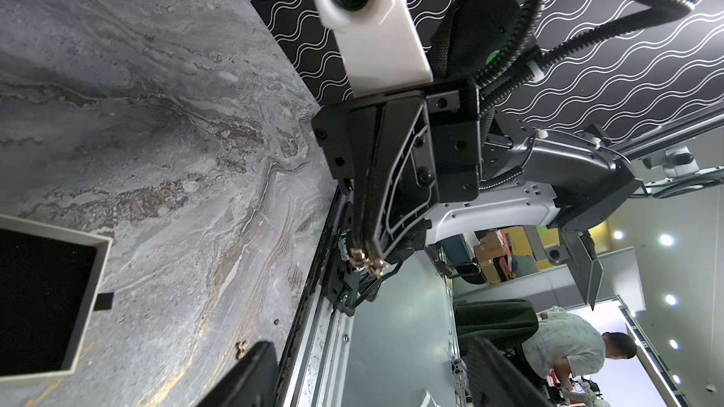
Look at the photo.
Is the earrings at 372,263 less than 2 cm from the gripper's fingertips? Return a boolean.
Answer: false
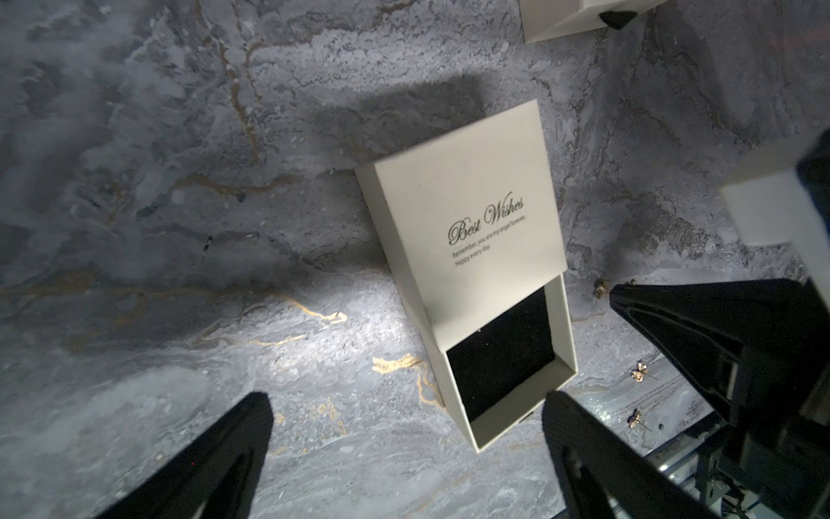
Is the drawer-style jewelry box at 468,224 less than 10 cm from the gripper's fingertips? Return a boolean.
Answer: true
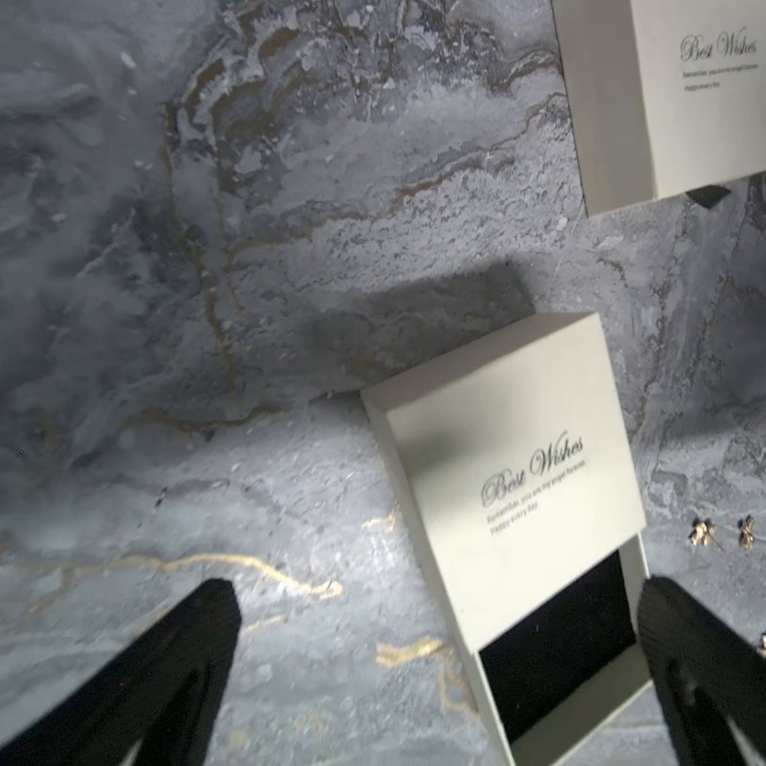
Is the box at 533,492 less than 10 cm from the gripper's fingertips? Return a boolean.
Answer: true
